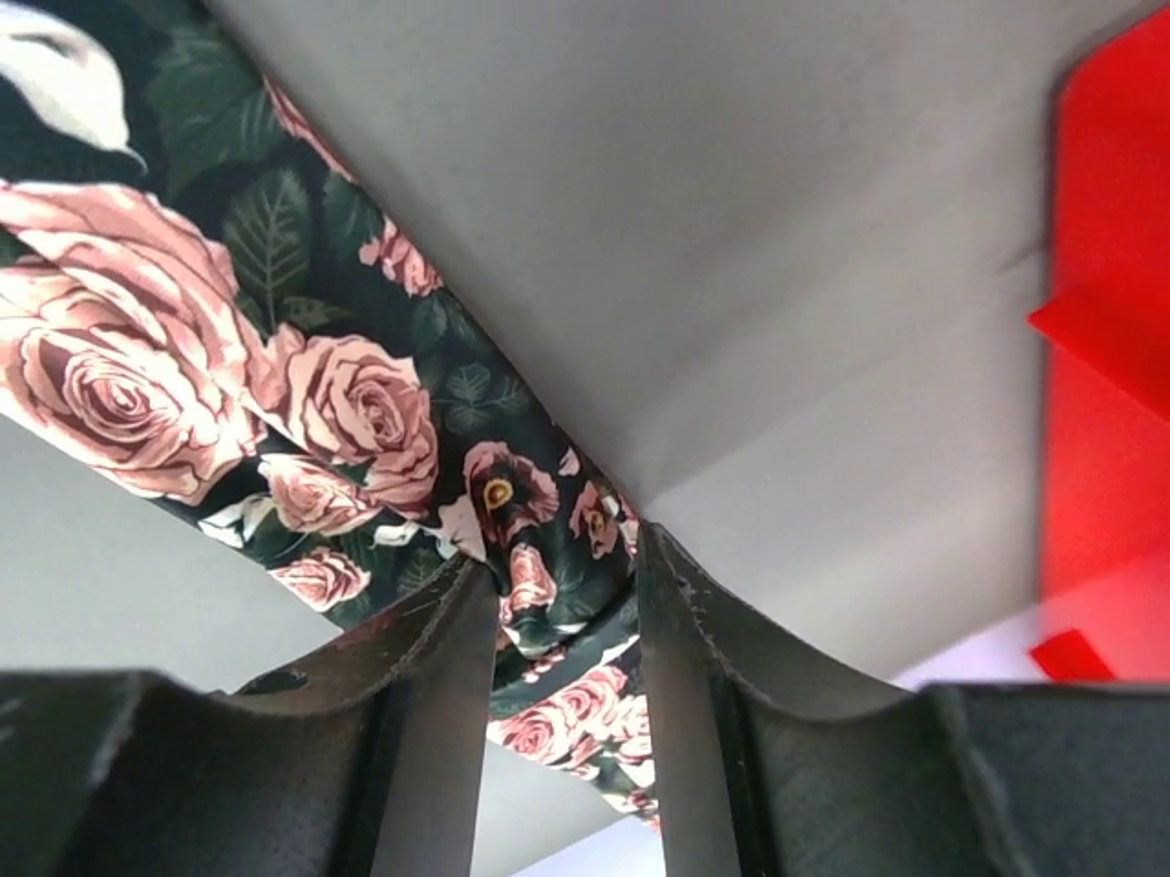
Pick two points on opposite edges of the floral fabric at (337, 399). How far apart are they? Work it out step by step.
Actual span ≈ 5.3 cm
Edge pixels: (197, 525), (455, 296)
Apparent span = √((455 - 197)² + (525 - 296)²) = 345 px
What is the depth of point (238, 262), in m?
0.09
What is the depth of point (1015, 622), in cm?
25.7
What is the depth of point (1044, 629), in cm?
26.5
